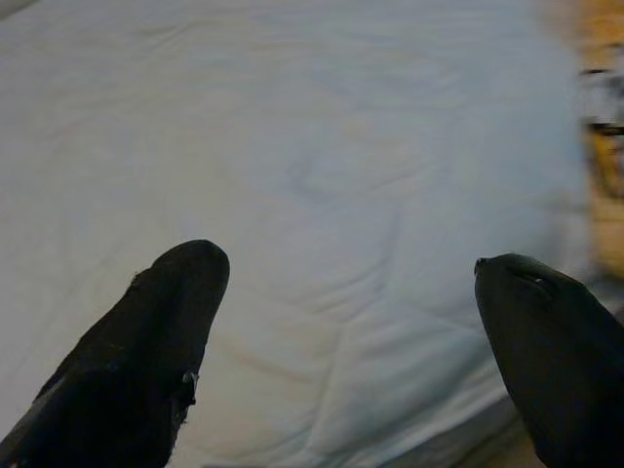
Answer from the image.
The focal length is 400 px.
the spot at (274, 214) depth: 0.340 m
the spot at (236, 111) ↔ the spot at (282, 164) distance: 0.117 m
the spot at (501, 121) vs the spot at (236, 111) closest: the spot at (501, 121)
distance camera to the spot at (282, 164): 0.375 m
